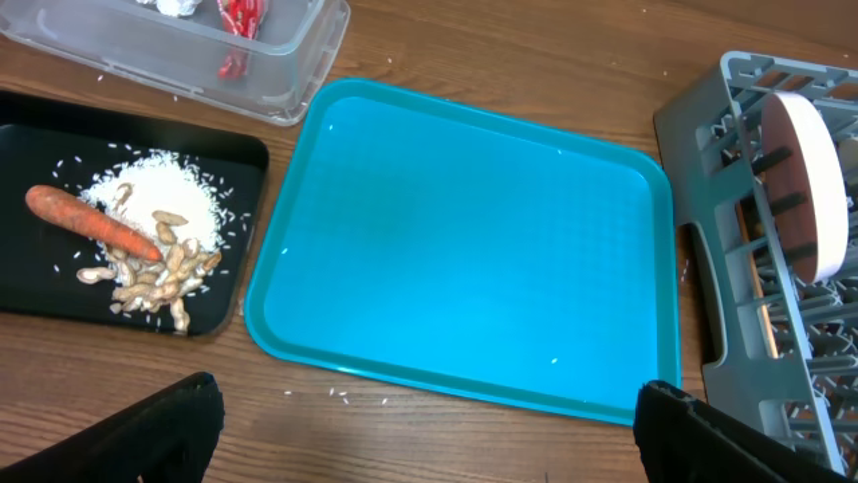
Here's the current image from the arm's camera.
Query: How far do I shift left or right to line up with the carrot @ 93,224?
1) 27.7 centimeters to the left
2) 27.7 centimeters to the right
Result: 1) 27.7 centimeters to the left
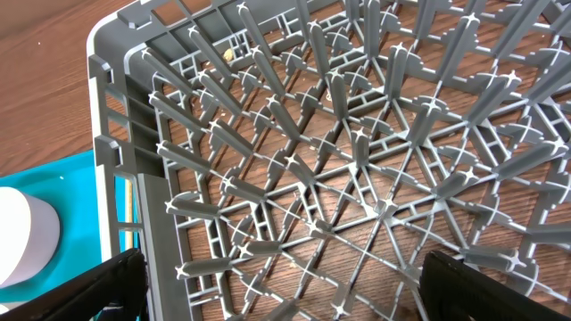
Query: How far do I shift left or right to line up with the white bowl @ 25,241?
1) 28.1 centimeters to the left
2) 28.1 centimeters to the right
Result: 1) 28.1 centimeters to the left
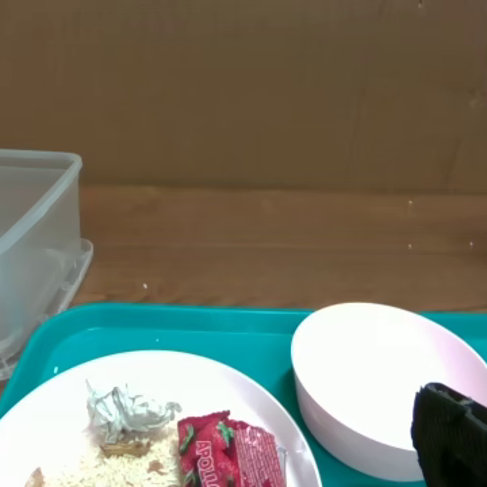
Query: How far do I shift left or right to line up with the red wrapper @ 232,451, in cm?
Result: 1.4 centimeters to the right
